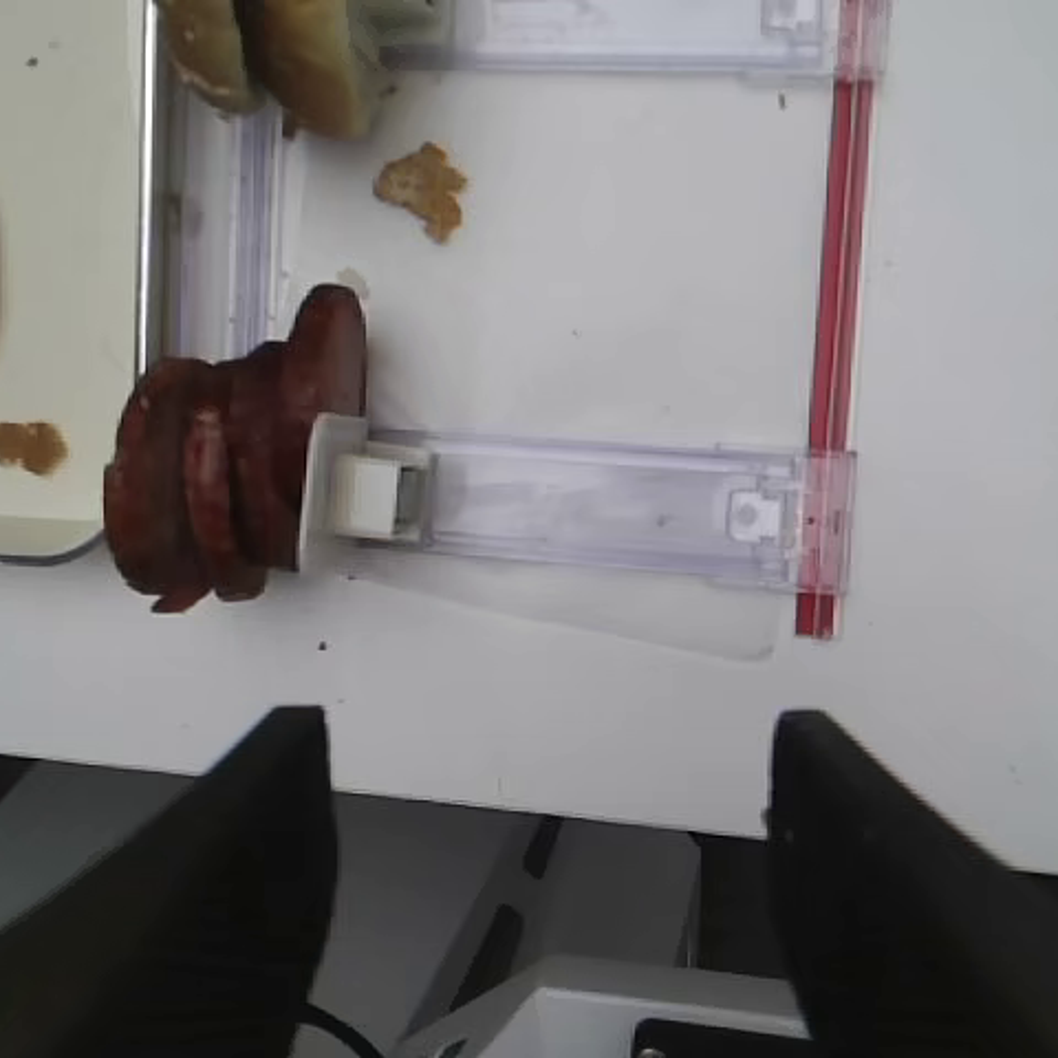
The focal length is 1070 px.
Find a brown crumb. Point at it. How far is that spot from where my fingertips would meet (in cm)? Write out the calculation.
Where the fingertips would meet: pixel (551, 793), depth ≈ 11.9 cm
Brown crumb: pixel (417, 181), depth ≈ 29.9 cm
Forward = object depth − fingertip depth = 29.9 − 11.9 = 18.0 cm
Right of the fingertips ≈ -3.7 cm
Down from the fingertips ≈ -12.0 cm
Straight-line distance = √(forward² + right² + down²) = √(18.0² + (-3.7)² + (-12.0)²) = 21.9 cm
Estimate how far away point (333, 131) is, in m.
0.27
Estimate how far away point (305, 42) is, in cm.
23.7
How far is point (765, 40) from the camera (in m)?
0.29
